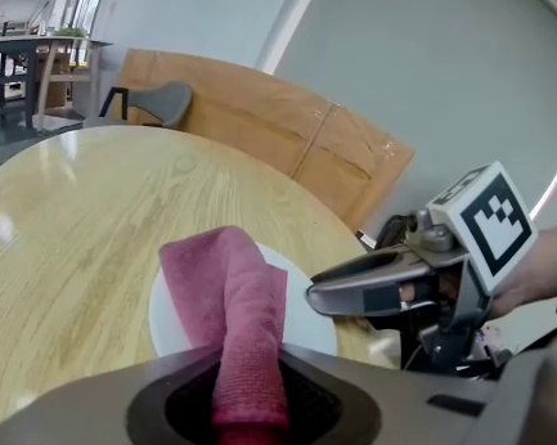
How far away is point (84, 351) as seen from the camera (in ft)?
0.209

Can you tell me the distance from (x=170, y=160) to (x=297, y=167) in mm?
733

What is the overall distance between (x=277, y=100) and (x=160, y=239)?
947 millimetres

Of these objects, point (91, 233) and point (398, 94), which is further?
point (398, 94)

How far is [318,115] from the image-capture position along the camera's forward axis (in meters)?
0.851

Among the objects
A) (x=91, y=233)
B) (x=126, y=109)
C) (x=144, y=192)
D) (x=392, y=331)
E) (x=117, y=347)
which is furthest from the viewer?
(x=126, y=109)

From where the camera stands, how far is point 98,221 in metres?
0.136

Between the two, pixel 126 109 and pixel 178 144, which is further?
pixel 126 109

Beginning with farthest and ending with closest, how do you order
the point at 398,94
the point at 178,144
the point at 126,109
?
1. the point at 126,109
2. the point at 398,94
3. the point at 178,144

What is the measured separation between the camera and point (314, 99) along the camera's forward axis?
832mm

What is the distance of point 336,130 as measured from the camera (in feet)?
2.789

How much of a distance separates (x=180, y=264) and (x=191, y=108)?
1.251m

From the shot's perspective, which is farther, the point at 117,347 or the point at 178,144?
the point at 178,144

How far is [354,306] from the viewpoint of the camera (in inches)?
5.95

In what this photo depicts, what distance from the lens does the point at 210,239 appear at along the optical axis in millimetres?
138

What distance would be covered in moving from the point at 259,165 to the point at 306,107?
560mm

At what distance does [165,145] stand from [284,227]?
10.98 inches

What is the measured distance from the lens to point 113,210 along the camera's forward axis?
0.156 m

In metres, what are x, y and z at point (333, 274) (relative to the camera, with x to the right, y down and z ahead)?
(0.062, 0.056, 0.207)

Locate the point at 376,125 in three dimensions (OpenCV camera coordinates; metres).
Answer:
(0.439, -0.433, 0.803)

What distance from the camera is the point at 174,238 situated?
172 millimetres

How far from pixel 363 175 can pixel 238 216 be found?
781mm

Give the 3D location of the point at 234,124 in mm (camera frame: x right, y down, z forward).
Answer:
(-222, -539, 984)
